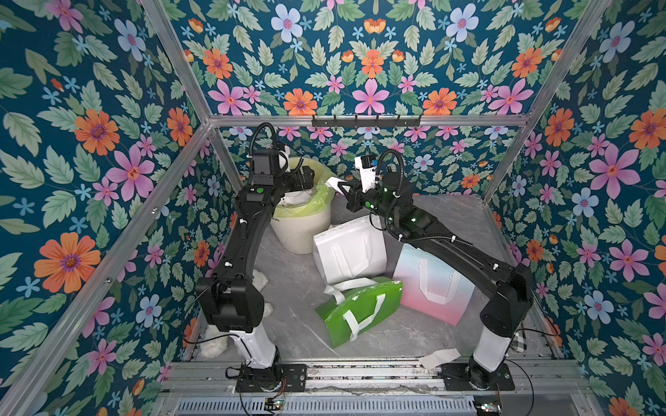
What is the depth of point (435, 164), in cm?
113.2
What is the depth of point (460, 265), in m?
0.509
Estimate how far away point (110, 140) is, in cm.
59.5
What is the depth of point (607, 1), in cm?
67.5
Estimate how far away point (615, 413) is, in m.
0.669
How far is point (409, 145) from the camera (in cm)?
105.0
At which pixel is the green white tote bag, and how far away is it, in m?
(355, 306), 0.683 m
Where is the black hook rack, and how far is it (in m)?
(315, 123), 0.935 m
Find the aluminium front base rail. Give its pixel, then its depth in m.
(335, 380), 0.764 m
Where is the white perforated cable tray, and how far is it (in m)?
(291, 405), 0.714 m
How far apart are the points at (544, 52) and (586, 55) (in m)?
0.107
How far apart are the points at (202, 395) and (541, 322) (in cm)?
113.5
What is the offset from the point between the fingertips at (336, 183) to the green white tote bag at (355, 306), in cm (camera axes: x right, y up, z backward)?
5.2, -33.9, 3.9
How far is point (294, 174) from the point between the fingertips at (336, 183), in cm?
12.4
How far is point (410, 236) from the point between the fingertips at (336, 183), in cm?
26.9
